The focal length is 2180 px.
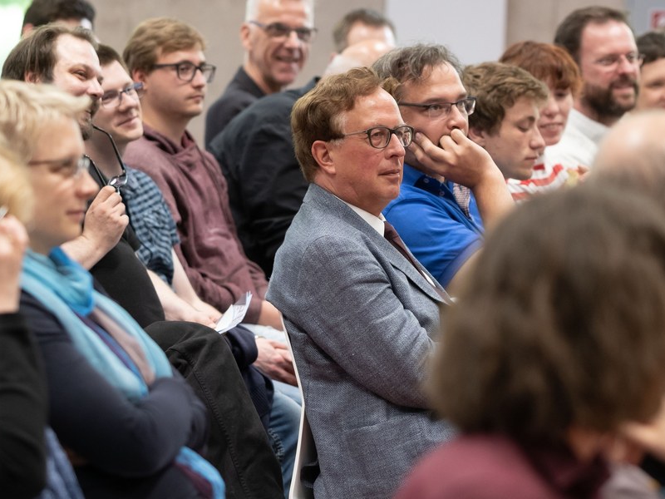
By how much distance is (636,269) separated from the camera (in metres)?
2.16

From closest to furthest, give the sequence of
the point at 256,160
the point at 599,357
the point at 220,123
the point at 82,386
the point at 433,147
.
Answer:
the point at 599,357 < the point at 82,386 < the point at 433,147 < the point at 256,160 < the point at 220,123

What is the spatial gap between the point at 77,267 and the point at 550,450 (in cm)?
147

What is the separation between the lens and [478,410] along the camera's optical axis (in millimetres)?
2215

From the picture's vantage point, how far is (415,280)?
15.7 ft

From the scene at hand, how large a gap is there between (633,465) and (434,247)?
274cm

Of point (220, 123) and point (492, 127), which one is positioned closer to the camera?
point (492, 127)

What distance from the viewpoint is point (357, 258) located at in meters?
4.54

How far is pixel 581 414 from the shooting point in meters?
2.16

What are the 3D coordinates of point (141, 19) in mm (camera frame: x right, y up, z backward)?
(-1031, 1242, -11822)

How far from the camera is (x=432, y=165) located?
558cm

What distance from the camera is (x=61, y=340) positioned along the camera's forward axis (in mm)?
3184

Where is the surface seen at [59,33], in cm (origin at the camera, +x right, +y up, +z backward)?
(-74, 59, -595)

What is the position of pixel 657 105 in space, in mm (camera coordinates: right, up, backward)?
(1363, 604, -9128)

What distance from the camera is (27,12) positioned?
810cm

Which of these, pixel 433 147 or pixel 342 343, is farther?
pixel 433 147

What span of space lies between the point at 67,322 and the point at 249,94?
6.24 metres

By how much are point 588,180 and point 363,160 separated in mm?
2308

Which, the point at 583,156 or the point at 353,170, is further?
the point at 583,156

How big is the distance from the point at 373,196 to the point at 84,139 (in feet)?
2.92

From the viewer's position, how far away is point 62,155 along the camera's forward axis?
349cm

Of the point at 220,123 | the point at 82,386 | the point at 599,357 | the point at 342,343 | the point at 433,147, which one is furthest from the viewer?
the point at 220,123

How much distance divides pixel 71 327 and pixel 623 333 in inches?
50.8
